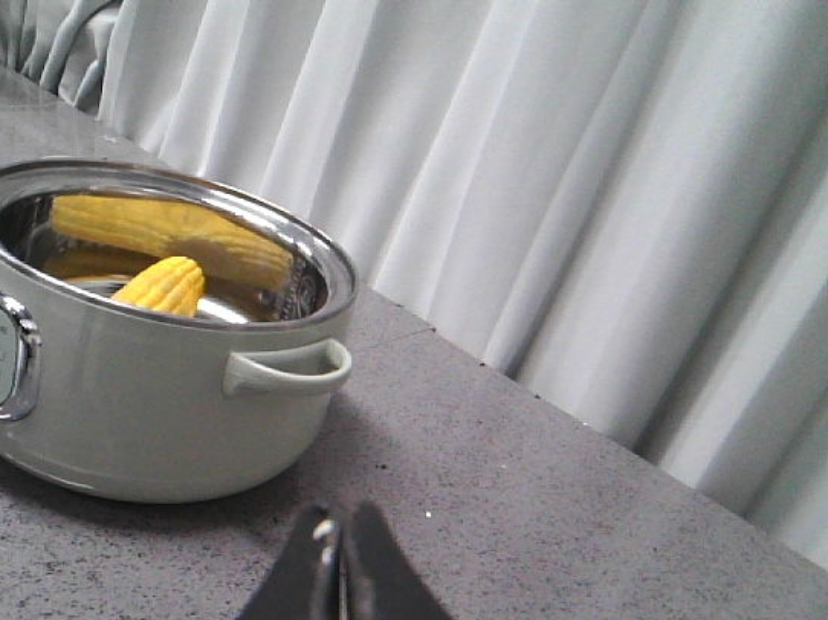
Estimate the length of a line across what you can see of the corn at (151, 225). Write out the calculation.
Actual span ~ 16.2 cm
Edges: (55, 197), (291, 266)
Span in the image = sqrt((291 - 55)**2 + (266 - 197)**2) = 246 px
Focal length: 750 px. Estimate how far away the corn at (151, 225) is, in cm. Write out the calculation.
Depth = focal length * actual span / span in the image = 750 * 16.2 / 246 = 49.4 cm
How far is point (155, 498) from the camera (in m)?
0.411
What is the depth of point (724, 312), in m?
0.648
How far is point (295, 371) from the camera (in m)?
0.402
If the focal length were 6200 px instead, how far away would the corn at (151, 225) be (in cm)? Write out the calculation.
Depth = focal length * actual span / span in the image = 6200 * 16.2 / 246 = 408.3 cm
